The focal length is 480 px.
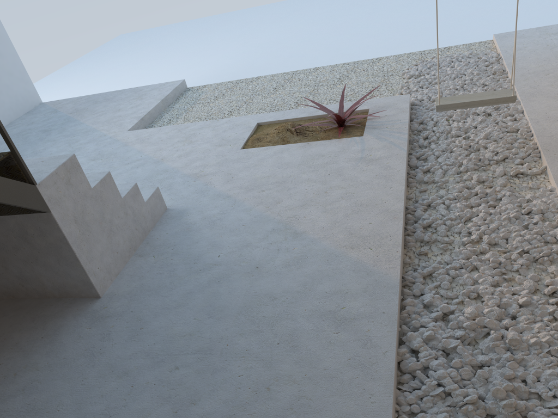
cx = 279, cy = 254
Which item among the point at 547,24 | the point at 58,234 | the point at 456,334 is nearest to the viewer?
the point at 456,334

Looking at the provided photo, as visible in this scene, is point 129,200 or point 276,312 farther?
point 129,200

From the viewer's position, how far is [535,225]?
8.33 ft

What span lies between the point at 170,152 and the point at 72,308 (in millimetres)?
2020

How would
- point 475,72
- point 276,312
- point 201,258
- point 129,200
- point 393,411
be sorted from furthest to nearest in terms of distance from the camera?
point 475,72 > point 129,200 > point 201,258 > point 276,312 > point 393,411

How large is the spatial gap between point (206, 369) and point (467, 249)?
146 cm

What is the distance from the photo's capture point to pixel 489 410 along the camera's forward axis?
69.2 inches

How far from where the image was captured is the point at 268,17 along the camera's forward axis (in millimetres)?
12683

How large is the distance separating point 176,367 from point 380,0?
11550 mm

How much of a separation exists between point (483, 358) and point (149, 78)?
980 centimetres

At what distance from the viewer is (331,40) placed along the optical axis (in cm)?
931

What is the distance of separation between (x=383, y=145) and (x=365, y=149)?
136 millimetres

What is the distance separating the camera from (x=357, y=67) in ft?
17.9

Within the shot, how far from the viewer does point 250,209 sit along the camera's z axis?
124 inches

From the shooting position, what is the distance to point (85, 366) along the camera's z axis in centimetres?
230

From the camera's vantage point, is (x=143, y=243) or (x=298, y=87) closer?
(x=143, y=243)

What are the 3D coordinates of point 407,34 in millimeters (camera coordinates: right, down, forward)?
(2270, -3886, 8473)

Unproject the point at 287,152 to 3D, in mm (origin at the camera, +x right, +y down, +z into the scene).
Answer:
(70, -799, 3753)

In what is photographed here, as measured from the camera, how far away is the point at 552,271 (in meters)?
2.26

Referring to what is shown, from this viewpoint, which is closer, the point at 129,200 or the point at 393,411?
the point at 393,411

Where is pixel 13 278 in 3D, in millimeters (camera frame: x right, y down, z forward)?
(-1544, 139, 2796)

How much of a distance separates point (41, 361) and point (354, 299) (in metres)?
1.58

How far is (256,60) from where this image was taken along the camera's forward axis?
30.5 feet
